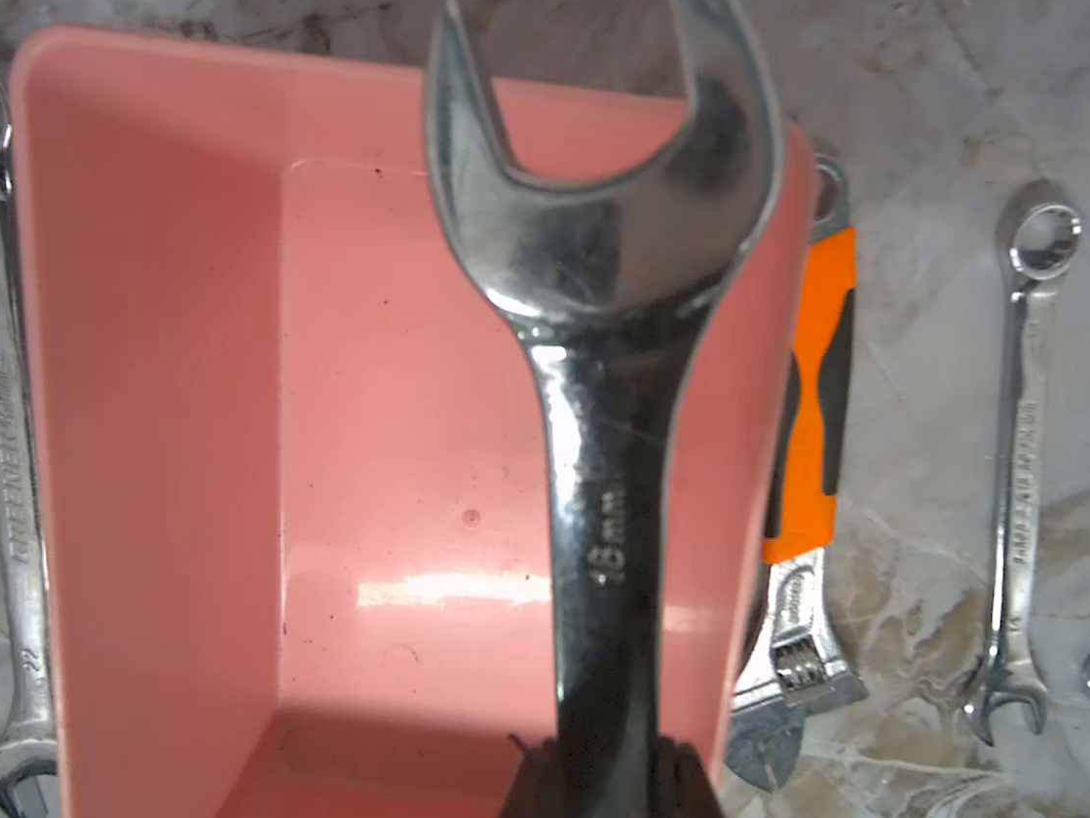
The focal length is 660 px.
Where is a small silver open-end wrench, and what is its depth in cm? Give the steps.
Position in the image: (1038, 233)
Opposite edges: (1005, 703), (1042, 183)
Span in pixels = sqrt((1042 - 1005)^2 + (703 - 183)^2) = 521 px
True span ≈ 17.1 cm
Depth = focal length * true span / span in pixels = 660 * 17.1 / 521 = 21.7 cm
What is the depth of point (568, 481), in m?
0.072
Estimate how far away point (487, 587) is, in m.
0.228
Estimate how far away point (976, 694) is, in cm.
24.1
